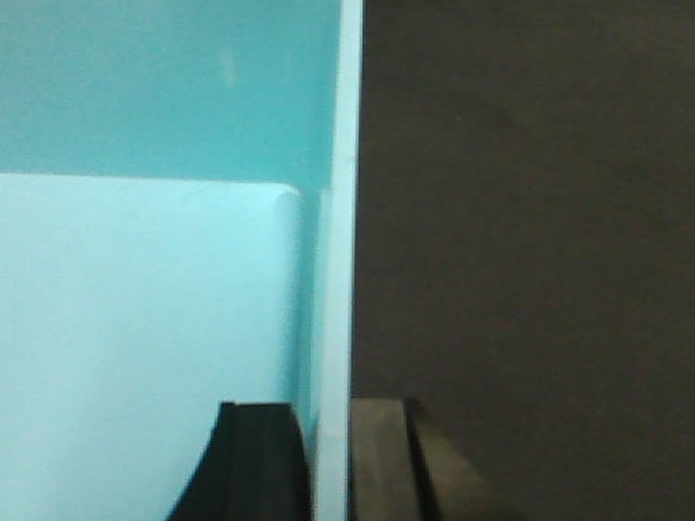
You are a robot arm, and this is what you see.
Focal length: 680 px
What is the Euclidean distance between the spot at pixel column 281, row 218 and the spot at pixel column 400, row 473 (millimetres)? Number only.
146
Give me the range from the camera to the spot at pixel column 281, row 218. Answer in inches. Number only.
9.2
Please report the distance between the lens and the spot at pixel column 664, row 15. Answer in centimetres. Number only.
90.1
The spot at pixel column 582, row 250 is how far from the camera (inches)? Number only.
24.9
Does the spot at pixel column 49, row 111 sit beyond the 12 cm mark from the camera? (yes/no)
yes
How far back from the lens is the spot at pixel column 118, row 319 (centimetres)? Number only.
21.3
